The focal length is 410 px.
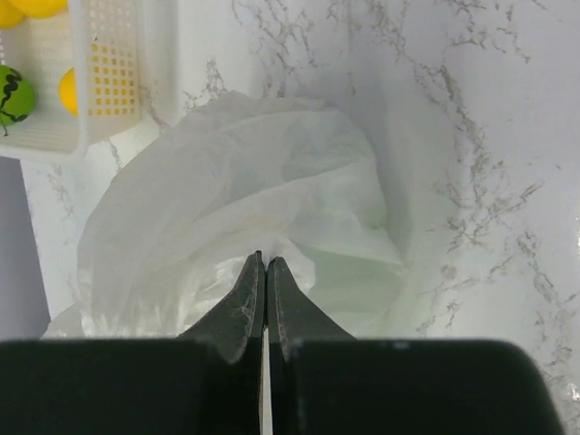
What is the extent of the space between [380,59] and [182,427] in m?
0.343

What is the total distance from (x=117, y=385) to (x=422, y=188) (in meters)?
0.332

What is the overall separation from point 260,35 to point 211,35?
61 millimetres

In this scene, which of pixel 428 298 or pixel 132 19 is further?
pixel 132 19

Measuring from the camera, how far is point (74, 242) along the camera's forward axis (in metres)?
0.618

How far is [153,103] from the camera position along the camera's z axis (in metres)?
0.467

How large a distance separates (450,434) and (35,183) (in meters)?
0.748

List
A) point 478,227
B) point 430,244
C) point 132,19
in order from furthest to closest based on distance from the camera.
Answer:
point 132,19
point 430,244
point 478,227

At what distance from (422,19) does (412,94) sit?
0.183 feet

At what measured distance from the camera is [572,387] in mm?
316

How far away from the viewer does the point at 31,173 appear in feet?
2.096

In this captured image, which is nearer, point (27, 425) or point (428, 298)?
point (27, 425)

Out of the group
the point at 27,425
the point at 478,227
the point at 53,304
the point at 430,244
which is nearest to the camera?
the point at 27,425

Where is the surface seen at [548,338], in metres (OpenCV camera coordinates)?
(0.198, 0.093, 0.316)

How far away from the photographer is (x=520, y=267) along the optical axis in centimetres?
31.4

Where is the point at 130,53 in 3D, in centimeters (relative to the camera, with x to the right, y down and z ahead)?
(-18.1, -18.7, 44.5)

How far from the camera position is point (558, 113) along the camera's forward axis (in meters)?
0.281

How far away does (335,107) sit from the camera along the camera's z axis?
35.6cm

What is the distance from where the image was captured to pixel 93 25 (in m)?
0.373

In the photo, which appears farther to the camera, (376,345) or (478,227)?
(478,227)

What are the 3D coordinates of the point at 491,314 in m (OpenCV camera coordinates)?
(0.163, 0.079, 0.333)

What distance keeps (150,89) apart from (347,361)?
0.490 metres

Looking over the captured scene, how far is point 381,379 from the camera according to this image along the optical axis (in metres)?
0.032
